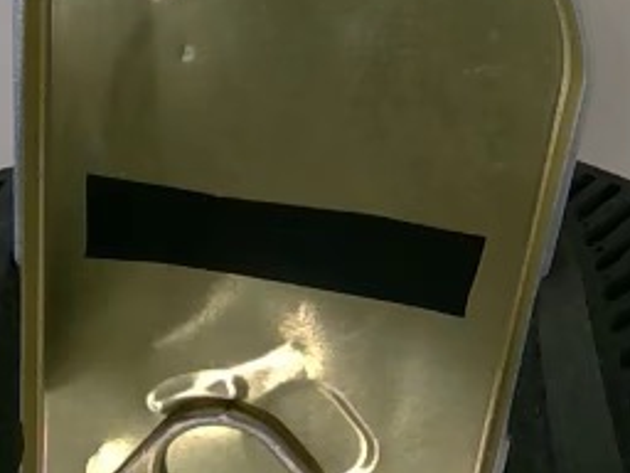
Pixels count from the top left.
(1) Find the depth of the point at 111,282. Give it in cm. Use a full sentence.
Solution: The camera sees the point at 111,282 at a depth of 10.0 cm.
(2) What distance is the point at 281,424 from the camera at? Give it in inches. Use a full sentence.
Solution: The distance from the camera to the point at 281,424 is 4.1 in.
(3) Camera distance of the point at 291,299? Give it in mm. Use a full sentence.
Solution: Looking through the camera, the point at 291,299 is about 99 mm away.
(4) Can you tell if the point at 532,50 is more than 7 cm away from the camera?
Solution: Yes
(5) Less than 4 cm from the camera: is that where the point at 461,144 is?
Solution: No
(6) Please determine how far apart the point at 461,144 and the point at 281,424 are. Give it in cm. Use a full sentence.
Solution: Going straight from the point at 461,144 to the point at 281,424 covers 3.5 cm.
